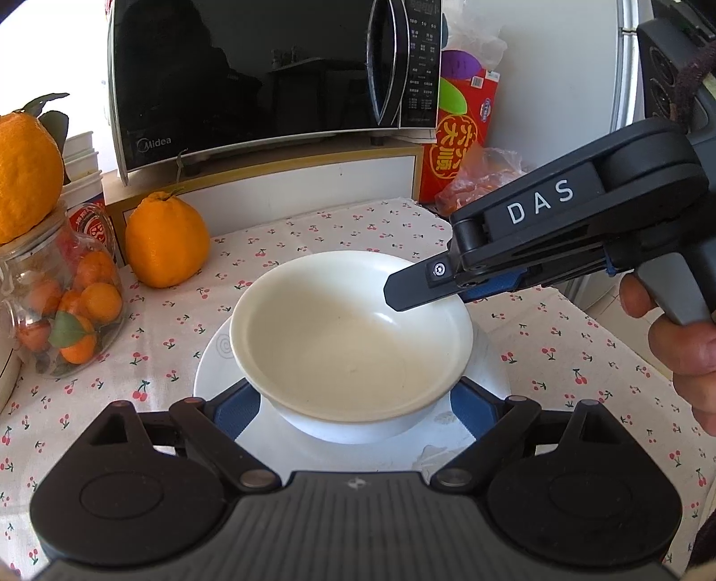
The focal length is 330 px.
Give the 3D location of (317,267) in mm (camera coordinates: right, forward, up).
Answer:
(-21, 182, 20)

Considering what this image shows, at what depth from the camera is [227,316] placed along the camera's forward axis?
0.913 feet

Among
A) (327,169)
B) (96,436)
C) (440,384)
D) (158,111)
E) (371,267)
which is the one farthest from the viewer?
(327,169)

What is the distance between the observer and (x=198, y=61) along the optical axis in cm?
25.7

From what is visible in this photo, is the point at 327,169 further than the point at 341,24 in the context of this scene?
Yes

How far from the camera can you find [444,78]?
0.460 metres

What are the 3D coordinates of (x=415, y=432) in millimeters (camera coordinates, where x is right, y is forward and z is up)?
(33, 170, -70)

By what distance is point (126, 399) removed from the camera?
0.633ft

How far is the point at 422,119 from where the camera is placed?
443mm

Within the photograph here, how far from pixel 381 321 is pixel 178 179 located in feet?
1.146

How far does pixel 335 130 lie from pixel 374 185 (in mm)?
144

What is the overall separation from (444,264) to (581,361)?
206 mm

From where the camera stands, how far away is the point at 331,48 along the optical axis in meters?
0.330

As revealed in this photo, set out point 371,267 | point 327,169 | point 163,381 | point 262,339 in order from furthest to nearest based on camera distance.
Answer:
point 327,169 > point 163,381 > point 371,267 > point 262,339

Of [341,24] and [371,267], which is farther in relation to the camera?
[341,24]

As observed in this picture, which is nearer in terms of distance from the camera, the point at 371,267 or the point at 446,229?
the point at 371,267

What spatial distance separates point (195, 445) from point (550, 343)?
0.927 feet

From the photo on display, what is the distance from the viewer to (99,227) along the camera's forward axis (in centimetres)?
27.8

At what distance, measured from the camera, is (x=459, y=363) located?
0.420 ft

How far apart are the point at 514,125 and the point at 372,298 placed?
760 millimetres

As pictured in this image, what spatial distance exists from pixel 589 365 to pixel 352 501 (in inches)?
10.66

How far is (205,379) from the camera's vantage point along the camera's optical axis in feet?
0.542

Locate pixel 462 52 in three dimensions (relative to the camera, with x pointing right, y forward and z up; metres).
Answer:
(0.177, 0.410, 0.413)
